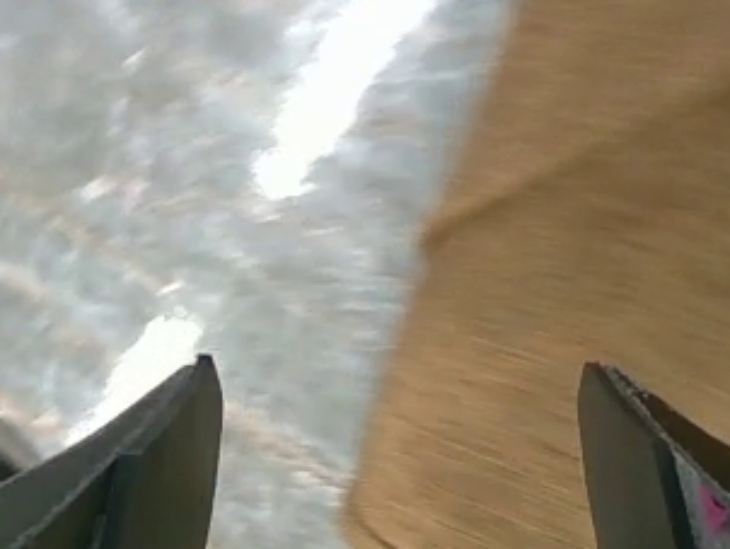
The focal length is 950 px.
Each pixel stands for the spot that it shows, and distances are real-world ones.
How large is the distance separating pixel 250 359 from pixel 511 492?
0.254 feet

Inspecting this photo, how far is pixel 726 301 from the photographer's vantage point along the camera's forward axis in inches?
6.94

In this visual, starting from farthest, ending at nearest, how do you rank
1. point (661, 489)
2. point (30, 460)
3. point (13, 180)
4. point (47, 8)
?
1. point (30, 460)
2. point (13, 180)
3. point (47, 8)
4. point (661, 489)

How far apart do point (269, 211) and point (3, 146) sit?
78 millimetres

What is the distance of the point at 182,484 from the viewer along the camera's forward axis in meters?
0.125

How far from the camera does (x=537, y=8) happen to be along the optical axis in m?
0.176

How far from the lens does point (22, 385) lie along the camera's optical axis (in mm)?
278

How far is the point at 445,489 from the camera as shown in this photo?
0.208 metres

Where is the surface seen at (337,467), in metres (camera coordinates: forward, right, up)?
(0.246, -0.007, -0.050)

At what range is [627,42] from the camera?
0.167 m

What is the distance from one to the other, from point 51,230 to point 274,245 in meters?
0.066

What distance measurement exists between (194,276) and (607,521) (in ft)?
0.463

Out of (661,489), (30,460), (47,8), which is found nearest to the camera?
(661,489)

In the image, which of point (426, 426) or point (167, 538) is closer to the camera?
point (167, 538)

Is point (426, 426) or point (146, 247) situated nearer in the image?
point (426, 426)

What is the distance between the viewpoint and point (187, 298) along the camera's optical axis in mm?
246

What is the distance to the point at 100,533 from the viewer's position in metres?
0.093

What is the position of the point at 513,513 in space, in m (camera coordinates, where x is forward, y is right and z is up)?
(0.205, 0.032, -0.052)

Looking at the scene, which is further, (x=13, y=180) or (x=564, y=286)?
(x=13, y=180)

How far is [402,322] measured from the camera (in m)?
0.207

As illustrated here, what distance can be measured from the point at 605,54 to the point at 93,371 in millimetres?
167

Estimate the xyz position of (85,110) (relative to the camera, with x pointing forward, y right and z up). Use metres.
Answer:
(0.239, -0.070, 0.041)

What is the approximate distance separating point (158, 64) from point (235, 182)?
3.3 cm
